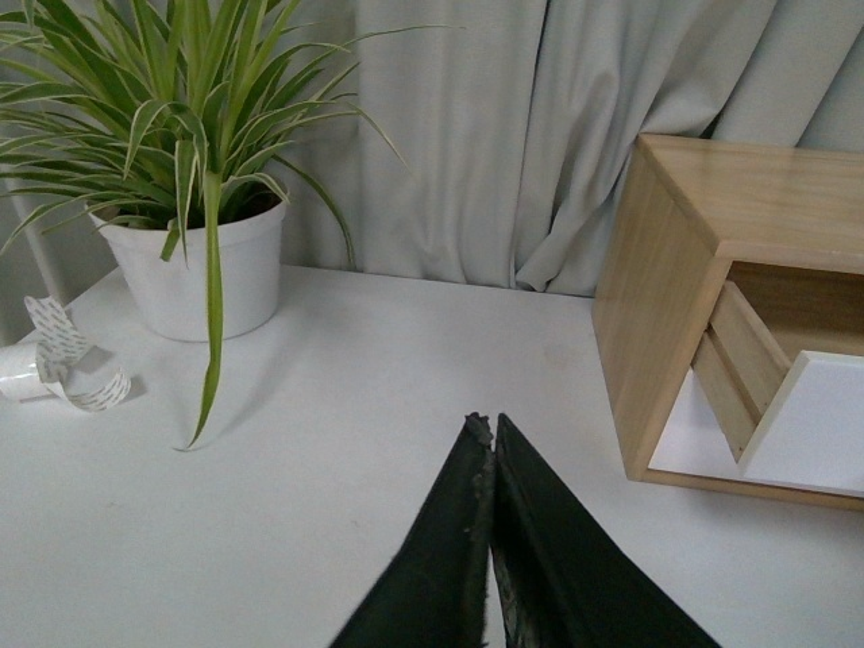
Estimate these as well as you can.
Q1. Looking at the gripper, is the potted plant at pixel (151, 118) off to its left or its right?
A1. I'd say left.

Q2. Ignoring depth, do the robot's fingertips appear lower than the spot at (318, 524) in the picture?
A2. No.

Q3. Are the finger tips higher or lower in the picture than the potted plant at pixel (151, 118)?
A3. In the picture, the finger tips appear lower than the potted plant at pixel (151, 118).

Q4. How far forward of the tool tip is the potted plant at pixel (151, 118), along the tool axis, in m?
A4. Estimated 0.259 meters.

